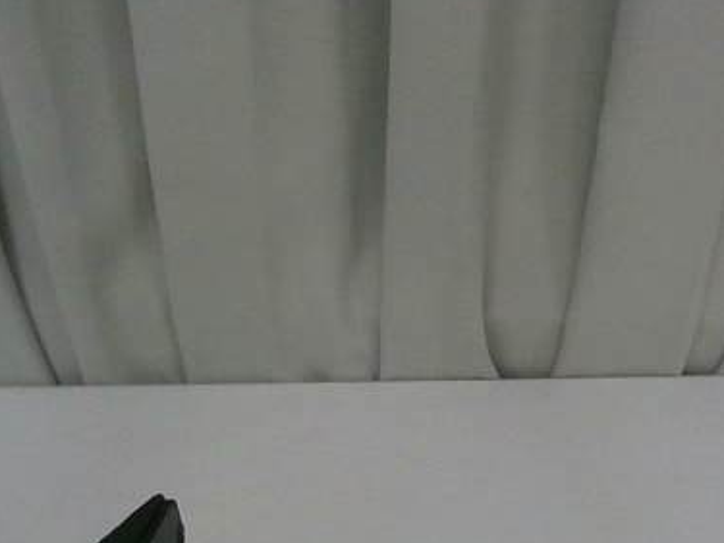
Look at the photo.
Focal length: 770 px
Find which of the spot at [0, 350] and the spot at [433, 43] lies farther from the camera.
the spot at [0, 350]
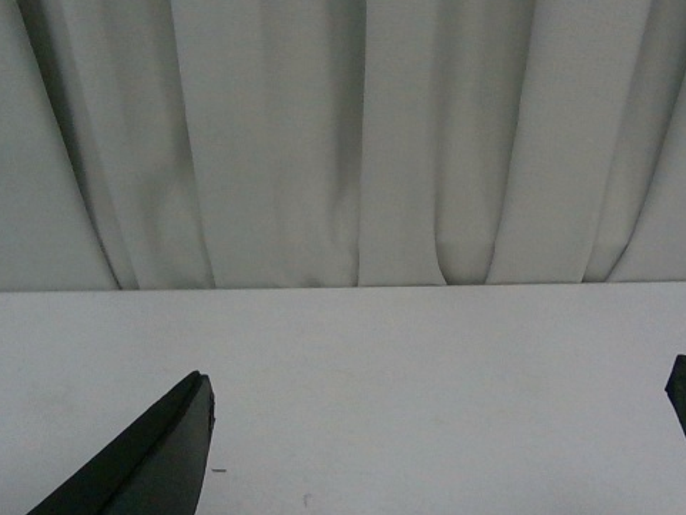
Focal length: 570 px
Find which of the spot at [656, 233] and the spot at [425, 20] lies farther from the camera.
the spot at [656, 233]
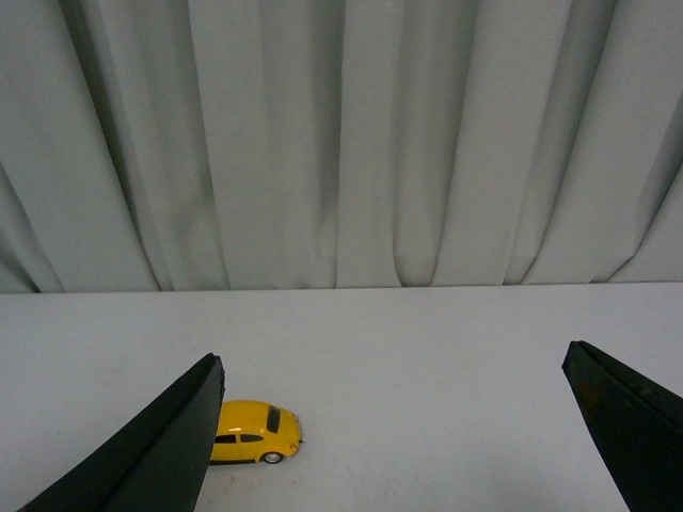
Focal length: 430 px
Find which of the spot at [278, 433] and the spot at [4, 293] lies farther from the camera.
the spot at [4, 293]
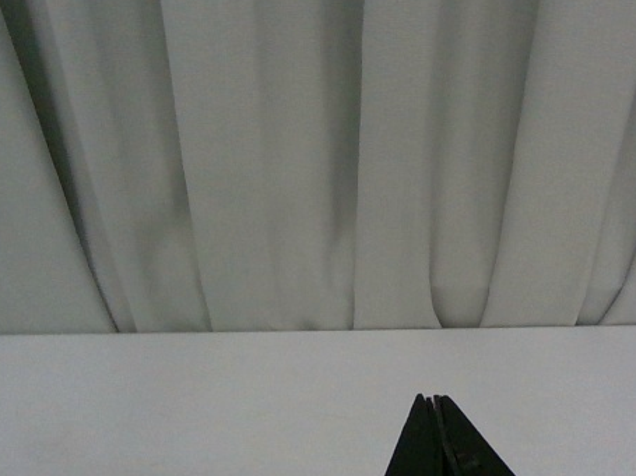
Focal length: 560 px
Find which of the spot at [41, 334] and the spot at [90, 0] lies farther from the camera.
the spot at [41, 334]
